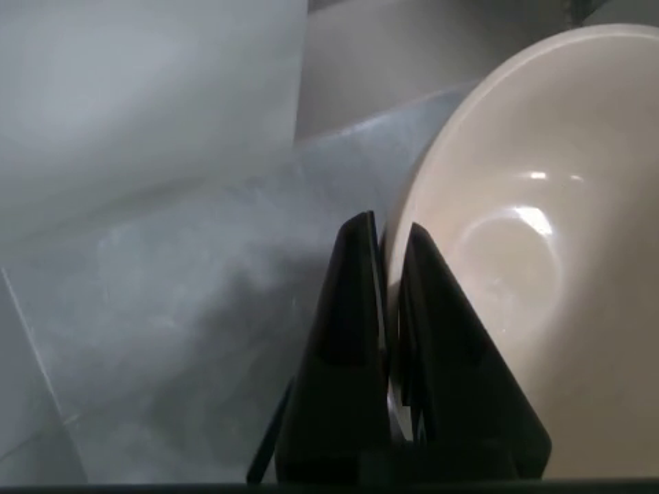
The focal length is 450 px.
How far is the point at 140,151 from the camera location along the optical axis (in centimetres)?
36.0

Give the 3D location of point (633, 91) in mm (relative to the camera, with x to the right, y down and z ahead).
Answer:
(91, -47, 127)

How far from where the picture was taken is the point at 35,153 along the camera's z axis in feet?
0.928

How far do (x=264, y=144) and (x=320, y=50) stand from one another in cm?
16.6

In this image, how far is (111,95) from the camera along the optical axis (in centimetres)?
25.3

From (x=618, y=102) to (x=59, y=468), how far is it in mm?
753

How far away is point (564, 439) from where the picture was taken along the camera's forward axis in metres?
0.146

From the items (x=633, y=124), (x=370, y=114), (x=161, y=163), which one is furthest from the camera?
(x=370, y=114)

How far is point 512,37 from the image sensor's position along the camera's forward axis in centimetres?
60.6

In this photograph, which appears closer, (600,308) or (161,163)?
(600,308)

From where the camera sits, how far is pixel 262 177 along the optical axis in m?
0.713

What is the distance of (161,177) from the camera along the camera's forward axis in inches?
17.94

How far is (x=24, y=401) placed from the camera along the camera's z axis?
1.955 ft

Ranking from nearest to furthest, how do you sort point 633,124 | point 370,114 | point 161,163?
point 633,124 < point 161,163 < point 370,114

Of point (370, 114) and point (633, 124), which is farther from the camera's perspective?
point (370, 114)

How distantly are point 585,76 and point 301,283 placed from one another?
616 mm

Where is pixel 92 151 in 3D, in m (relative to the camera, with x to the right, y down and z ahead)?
(-0.166, -0.067, 0.320)

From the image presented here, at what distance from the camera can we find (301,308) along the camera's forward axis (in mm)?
716

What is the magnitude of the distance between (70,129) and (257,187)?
0.442 meters

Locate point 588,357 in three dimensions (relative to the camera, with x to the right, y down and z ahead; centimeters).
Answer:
(9.7, 4.1, 15.9)

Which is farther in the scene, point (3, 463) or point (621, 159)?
point (3, 463)

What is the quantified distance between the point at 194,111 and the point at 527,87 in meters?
0.263

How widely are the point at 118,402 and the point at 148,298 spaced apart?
0.537ft
